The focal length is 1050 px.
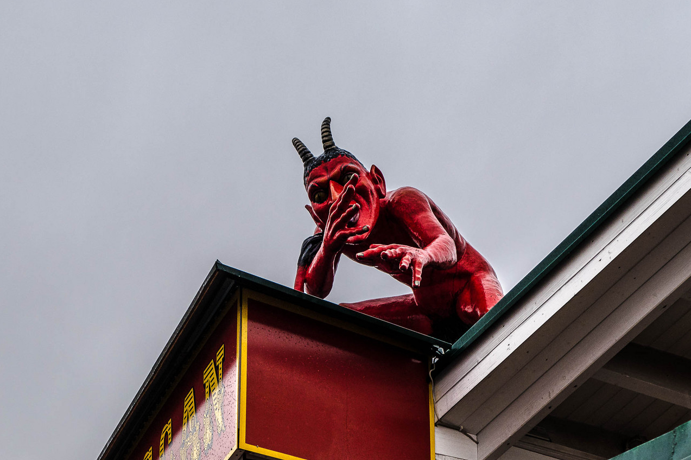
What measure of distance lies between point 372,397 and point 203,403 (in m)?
0.97

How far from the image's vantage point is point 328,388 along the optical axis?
5.74 m

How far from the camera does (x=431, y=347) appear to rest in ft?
20.4

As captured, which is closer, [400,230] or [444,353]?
[444,353]

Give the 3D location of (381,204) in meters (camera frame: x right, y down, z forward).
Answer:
(0.26, -0.19, 7.60)

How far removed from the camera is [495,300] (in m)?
7.43

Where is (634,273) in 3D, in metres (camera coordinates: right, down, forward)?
(1.48, 0.22, 5.35)

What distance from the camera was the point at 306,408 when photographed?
5.60 metres

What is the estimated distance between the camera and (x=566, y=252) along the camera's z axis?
5.48m

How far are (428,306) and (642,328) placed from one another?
8.16 feet

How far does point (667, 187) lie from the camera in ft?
16.8

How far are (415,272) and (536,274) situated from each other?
2.73ft

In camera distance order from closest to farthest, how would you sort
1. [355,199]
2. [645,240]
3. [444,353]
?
[645,240]
[444,353]
[355,199]

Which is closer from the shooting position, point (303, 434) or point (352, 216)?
point (303, 434)

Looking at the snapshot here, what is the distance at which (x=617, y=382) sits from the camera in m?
5.92

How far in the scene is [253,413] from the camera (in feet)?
17.6

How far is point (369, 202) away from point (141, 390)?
2071 millimetres

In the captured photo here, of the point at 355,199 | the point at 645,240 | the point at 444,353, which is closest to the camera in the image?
the point at 645,240

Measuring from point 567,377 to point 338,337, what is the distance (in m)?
1.29

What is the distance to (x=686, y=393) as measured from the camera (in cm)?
601

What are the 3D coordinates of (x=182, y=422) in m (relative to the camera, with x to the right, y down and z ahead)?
(-0.98, 1.16, 6.33)

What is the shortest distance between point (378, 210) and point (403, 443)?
217cm
